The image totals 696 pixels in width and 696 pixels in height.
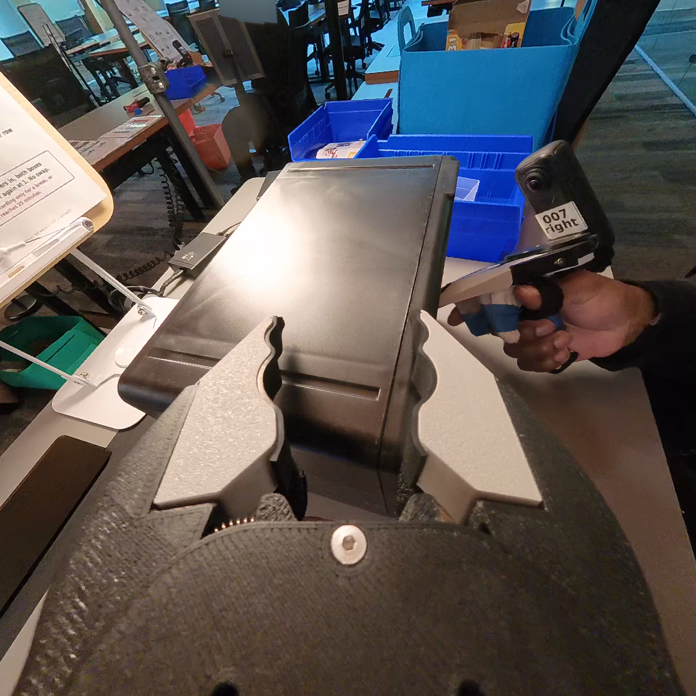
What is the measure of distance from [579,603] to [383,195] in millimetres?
238

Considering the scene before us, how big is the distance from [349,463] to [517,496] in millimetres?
75

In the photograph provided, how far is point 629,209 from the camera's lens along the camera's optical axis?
1.749 m

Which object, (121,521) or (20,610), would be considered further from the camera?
(20,610)

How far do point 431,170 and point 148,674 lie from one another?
28.6 cm

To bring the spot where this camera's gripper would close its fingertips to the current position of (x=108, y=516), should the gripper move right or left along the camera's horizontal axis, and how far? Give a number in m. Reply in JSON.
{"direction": "left", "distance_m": 0.048}

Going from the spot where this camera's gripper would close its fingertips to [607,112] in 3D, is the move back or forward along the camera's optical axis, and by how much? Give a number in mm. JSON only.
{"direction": "forward", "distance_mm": 2366}

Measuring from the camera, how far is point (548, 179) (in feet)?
0.848

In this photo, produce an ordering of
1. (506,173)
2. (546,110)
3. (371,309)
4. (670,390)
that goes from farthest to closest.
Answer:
(546,110) → (506,173) → (670,390) → (371,309)

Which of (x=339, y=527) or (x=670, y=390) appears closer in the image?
(x=339, y=527)

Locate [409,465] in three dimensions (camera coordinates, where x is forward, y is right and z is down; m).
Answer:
(0.077, 0.016, 0.031)

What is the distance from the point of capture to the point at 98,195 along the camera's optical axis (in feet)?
1.329

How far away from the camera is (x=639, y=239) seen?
159.3cm

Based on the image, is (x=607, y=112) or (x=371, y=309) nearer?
(x=371, y=309)

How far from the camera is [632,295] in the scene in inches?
10.43

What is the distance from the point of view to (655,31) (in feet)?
11.167

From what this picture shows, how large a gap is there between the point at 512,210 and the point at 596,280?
0.184 m

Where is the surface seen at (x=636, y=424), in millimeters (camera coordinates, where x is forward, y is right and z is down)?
(305, 301, 80)

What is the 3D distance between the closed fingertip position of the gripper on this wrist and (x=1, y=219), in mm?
448

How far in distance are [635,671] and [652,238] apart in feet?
7.583

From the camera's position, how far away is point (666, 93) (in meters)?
2.557

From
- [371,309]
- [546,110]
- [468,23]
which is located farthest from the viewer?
[468,23]

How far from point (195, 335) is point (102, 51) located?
564.0 cm

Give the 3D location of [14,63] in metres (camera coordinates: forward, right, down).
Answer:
(2.220, -2.537, -2.160)

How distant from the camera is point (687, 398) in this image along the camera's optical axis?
0.350m

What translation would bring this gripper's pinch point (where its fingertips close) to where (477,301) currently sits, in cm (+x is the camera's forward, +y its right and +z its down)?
(12.4, 12.3, -2.8)

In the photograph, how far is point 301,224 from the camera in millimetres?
220
